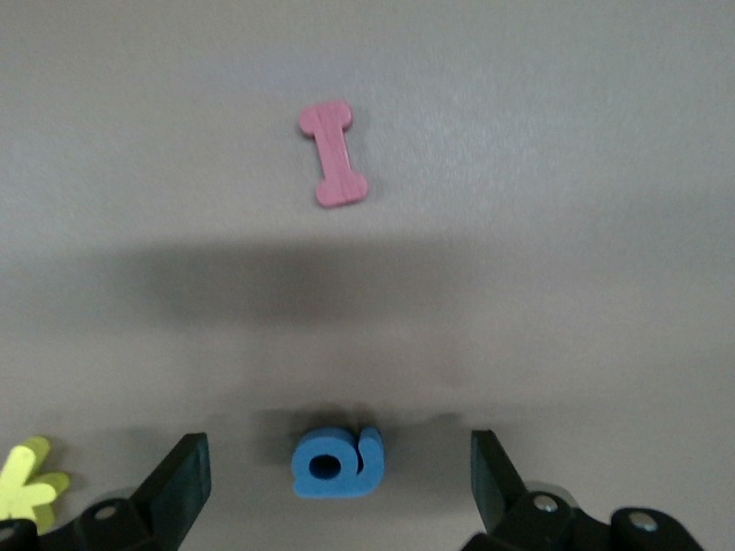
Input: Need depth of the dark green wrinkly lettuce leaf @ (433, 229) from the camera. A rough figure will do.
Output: This photo doesn't show any dark green wrinkly lettuce leaf.
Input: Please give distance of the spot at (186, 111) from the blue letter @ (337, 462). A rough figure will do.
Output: I get 0.13 m.
